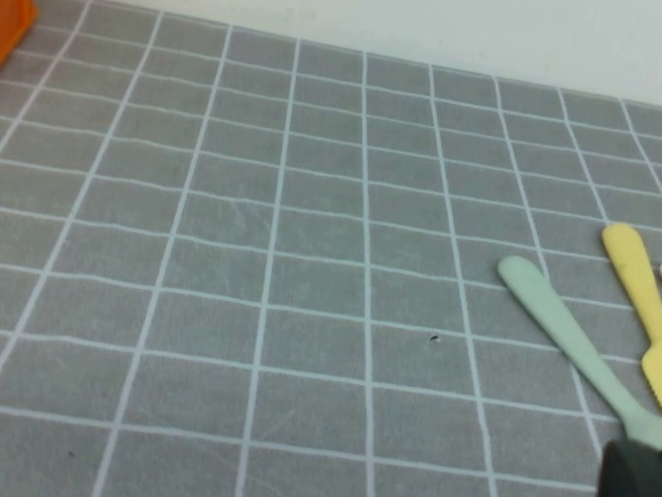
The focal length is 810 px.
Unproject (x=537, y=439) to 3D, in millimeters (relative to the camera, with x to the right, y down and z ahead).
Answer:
(93, 86, 361)

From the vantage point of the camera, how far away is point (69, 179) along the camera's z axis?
43.6cm

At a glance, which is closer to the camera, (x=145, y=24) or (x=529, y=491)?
(x=529, y=491)

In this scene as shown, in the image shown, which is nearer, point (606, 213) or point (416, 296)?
point (416, 296)

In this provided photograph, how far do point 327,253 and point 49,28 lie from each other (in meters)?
0.272

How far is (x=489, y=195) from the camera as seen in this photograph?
20.06 inches

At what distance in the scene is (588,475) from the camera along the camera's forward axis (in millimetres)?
350

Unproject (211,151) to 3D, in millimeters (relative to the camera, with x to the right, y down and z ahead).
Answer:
(-71, -58, 484)

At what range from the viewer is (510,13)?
2.004 ft

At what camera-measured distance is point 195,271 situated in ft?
1.310

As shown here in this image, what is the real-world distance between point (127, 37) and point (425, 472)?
38.2 centimetres

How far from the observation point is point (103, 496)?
29.5cm

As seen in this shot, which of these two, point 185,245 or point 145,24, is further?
point 145,24

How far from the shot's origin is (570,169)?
55.6cm

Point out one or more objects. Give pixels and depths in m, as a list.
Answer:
- yellow knife (654,331): 0.430 m
- pale green utensil (573,343): 0.409 m

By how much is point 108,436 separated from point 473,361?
0.571 ft

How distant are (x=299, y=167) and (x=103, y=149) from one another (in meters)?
0.113

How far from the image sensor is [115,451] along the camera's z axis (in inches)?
12.24
